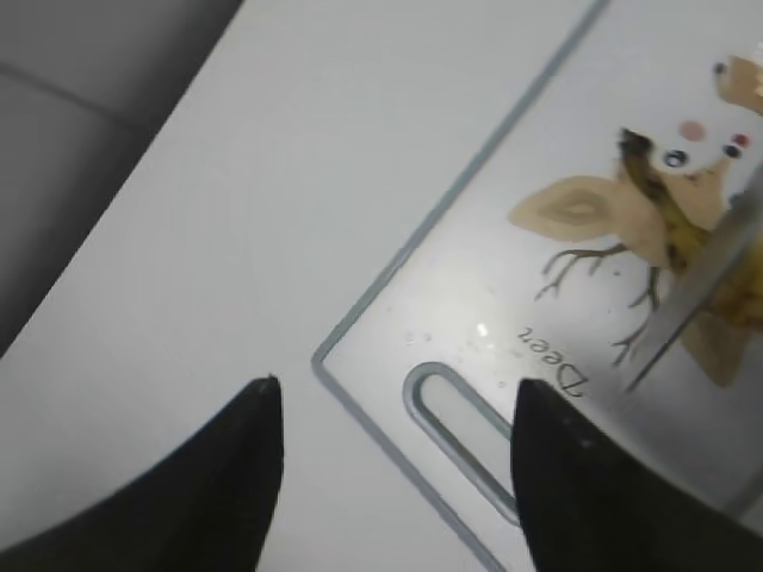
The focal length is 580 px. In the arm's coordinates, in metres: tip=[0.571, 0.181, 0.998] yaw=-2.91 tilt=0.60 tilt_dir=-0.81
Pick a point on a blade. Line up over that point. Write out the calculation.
Blade: at (737, 229)
Spot straight below the gripper: (522, 384)
Offset right in the picture ≈ 0.109 m
Offset up in the picture ≈ 0.081 m
Picture right, in the arm's axes = (cos(yaw), sin(yaw)) = (cos(-2.91), sin(-2.91)) = (-0.973, -0.230)
Picture up, in the arm's axes = (-sin(yaw), cos(yaw)) = (0.230, -0.973)
Move = offset right * picture right + offset up * picture up = 0.109 * (-0.973, -0.230) + 0.081 * (0.230, -0.973) = (-0.087, -0.104) m
New position = tip + move = (0.571, 0.181) + (-0.087, -0.104) = (0.484, 0.077) m
Distance to move = sqrt((-0.087)^2 + (-0.104)^2) = 0.136 m
Already lined up (within 0.02 m)? 0.136 >= 0.02, so no
